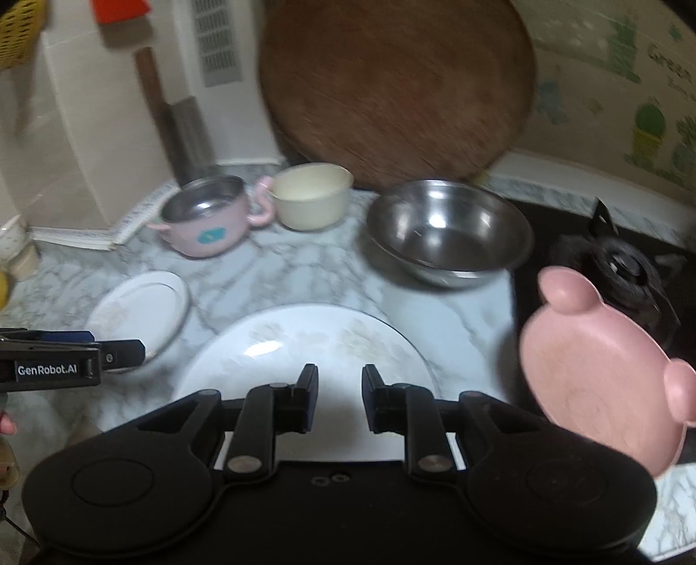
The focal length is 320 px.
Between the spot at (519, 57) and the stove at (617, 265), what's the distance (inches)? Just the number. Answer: 11.1
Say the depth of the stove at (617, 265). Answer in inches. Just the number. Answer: 10.8
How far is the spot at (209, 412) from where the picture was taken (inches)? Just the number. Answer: 3.0
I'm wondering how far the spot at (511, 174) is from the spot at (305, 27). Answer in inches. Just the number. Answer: 16.7
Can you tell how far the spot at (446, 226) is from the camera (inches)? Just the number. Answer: 15.8
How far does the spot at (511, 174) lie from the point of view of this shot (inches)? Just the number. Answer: 19.8
